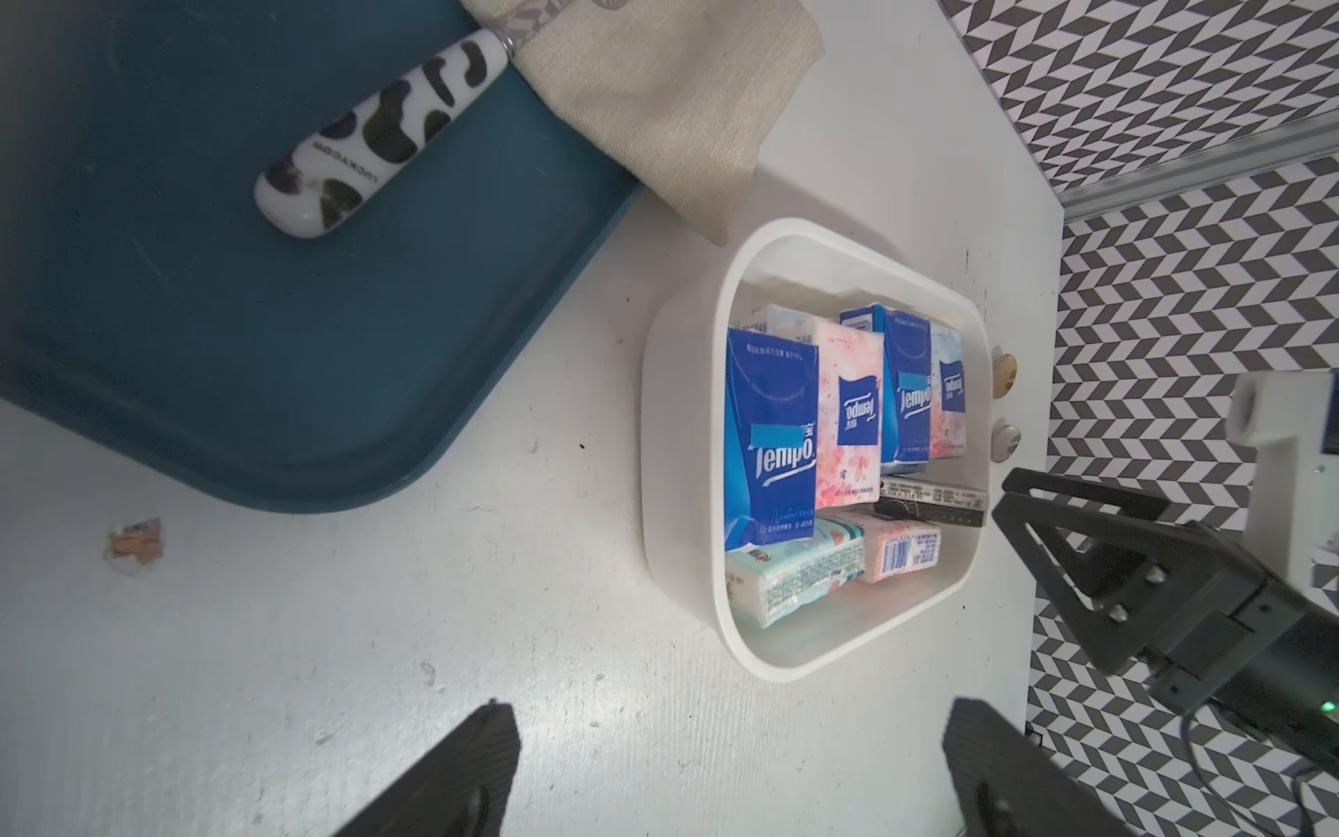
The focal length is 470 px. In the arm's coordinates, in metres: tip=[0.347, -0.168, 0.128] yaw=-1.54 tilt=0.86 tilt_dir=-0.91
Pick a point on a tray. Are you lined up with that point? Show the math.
Tray: at (291, 326)
Spot straight below the gripper: (502, 584)
Offset right in the picture ≈ -0.060 m
Offset up in the picture ≈ 0.080 m
Picture right, in the arm's axes = (cos(yaw), sin(yaw)) = (cos(-1.54), sin(-1.54)) = (0.031, -1.000)
Picture up, in the arm's axes = (-sin(yaw), cos(yaw)) = (1.000, 0.031)
Move = offset right × picture right + offset up × picture up = -0.060 × (0.031, -1.000) + 0.080 × (1.000, 0.031) = (0.078, 0.062) m
Target = tip + move = (0.347, -0.168) + (0.078, 0.062) = (0.425, -0.106) m
Distance to move = √(0.078² + 0.062²) = 0.100 m
Lined up (within 0.02 m)? 0.100 ≥ 0.02, so no
